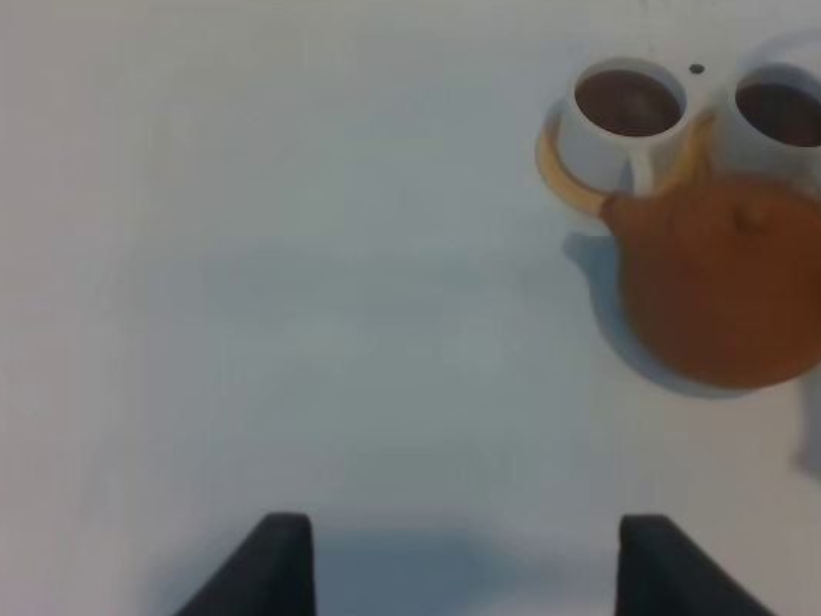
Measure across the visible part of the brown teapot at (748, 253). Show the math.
Real span ≈ 7.9 cm
Edge pixels: (731, 176), (778, 382)
Apparent span = √((778 − 731)² + (382 − 176)²) = 211 px
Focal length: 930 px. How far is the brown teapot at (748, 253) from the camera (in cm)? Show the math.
Depth = focal length × real span / apparent span = 930 × 7.9 / 211 = 34.8 cm
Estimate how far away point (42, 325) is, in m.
0.358
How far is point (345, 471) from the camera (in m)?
0.334
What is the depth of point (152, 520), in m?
0.317
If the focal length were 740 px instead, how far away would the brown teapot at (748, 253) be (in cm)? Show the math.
Depth = focal length × real span / apparent span = 740 × 7.9 / 211 = 27.7 cm
